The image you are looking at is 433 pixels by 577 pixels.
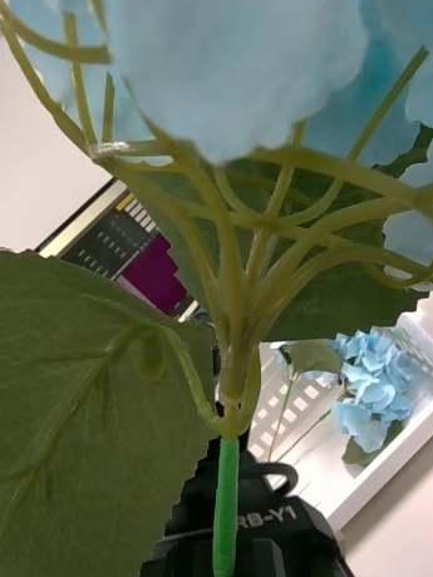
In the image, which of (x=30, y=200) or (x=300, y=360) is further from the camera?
(x=30, y=200)

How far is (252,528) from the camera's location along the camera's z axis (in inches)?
8.04

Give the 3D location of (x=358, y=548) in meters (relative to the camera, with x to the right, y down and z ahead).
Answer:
(0.146, 0.269, 0.494)

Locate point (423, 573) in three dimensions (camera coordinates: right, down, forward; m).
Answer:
(0.181, 0.250, 0.417)

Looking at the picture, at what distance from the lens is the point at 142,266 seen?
2098 millimetres

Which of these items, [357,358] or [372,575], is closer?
[372,575]

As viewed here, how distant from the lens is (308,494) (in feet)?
2.00

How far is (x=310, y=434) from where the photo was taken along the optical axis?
0.71 metres

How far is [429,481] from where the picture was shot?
1.596 ft

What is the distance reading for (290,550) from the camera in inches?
8.03

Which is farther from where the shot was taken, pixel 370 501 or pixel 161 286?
pixel 161 286

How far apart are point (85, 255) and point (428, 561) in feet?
5.99

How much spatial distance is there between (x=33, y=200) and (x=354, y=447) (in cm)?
198.2

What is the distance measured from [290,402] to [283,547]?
1.833 feet

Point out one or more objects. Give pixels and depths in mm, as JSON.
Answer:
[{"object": "blue flower", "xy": [369, 386], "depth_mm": 549}]

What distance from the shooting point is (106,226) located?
2.09 metres

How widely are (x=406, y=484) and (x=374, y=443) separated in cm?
5.8

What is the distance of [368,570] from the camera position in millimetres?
465
